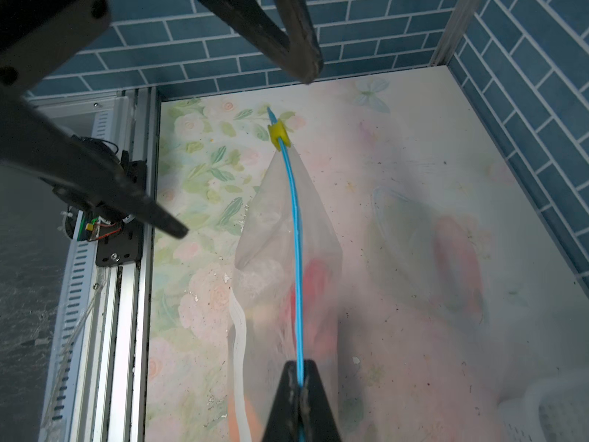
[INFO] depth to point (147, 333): 39.0 centimeters.
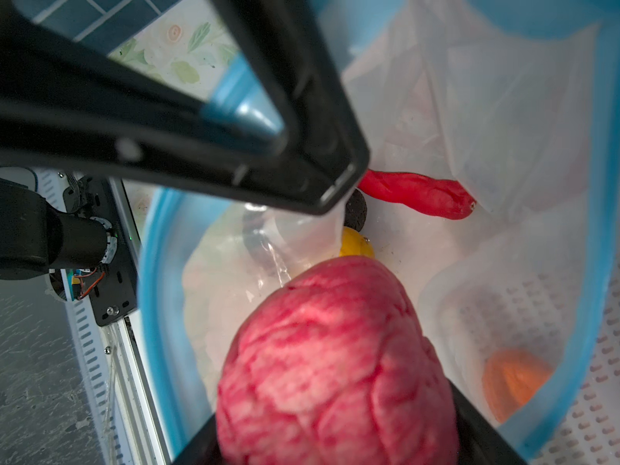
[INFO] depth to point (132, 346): 37.2 centimeters.
